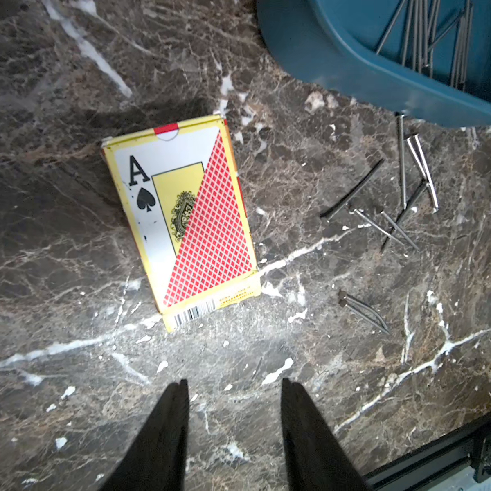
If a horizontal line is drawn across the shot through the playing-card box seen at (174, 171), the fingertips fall below it.
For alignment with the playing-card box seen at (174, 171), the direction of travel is left.
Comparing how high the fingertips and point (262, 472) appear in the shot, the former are higher.
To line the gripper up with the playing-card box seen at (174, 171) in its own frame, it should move 33 millimeters left and 52 millimeters up.
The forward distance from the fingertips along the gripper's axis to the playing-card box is 84 millimeters.
